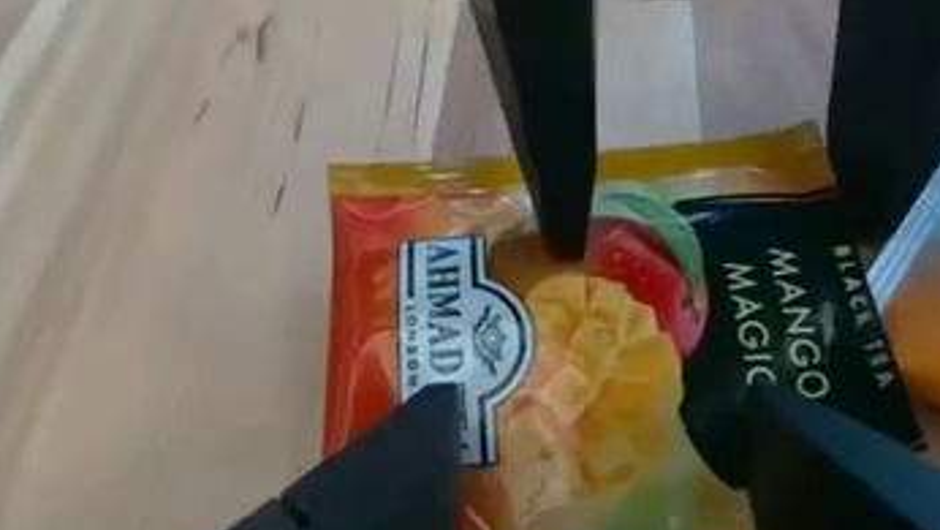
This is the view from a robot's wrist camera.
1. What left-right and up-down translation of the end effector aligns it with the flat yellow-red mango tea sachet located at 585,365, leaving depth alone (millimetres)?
Left 5mm, then up 10mm.
